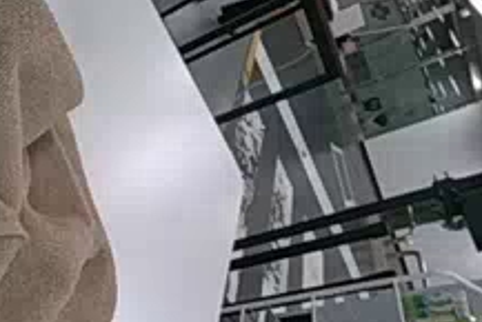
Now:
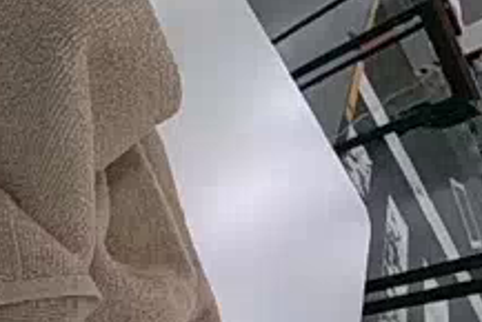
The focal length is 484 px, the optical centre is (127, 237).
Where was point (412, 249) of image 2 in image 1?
[295, 207]
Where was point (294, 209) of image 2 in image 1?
[177, 173]
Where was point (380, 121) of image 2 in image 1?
[273, 88]
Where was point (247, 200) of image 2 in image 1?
[138, 166]
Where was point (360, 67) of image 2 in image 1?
[257, 36]
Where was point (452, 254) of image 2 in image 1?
[328, 210]
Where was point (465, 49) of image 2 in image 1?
[335, 33]
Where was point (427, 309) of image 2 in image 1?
[305, 259]
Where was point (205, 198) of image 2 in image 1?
[104, 164]
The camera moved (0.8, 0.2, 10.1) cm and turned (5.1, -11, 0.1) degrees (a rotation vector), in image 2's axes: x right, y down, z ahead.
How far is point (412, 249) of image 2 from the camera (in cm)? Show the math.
Match in image 1: (295, 207)
Lens distortion: small
Corrected for the turn = (295, 207) rotated by (-5.1, 11, -0.1) degrees = (408, 249)
Parallax in x = 408 - 412 = -4 px, too small to triangulate
Estimated depth ≈ 411.9 cm
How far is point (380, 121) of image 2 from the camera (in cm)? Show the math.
Match in image 1: (273, 88)
Lens distortion: small
Corrected for the turn = (273, 88) rotated by (-5.1, 11, -0.1) degrees = (377, 124)
Parallax in x = 377 - 380 = -3 px, too small to triangulate
Estimated depth ≈ 482.0 cm
